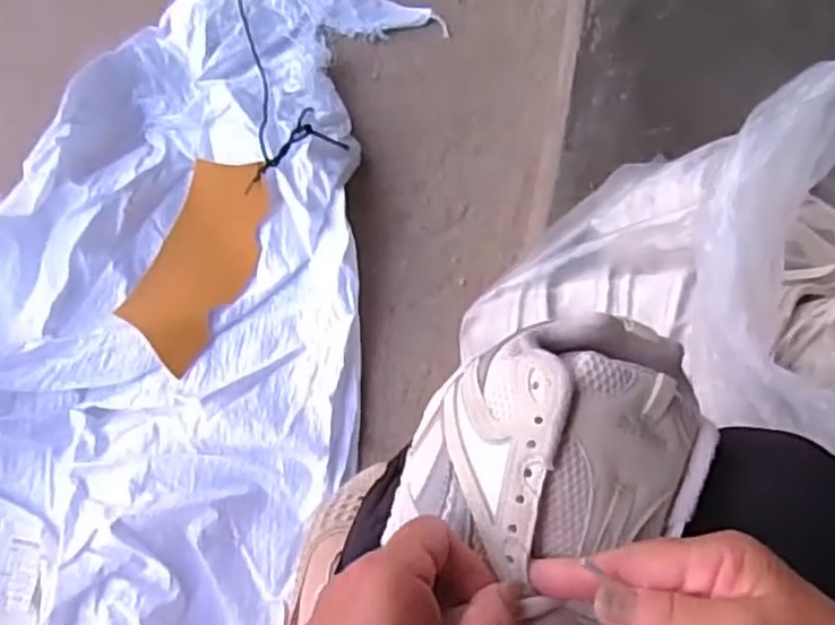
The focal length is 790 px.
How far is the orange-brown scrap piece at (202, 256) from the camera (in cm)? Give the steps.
Edges: (259, 163), (156, 358)
True size ~ 23.6 cm
Apparent size = sqrt((259 - 156)**2 + (358 - 163)**2) = 221 px
Depth = focal length * true size / apparent size = 790 * 23.6 / 221 = 84.4 cm
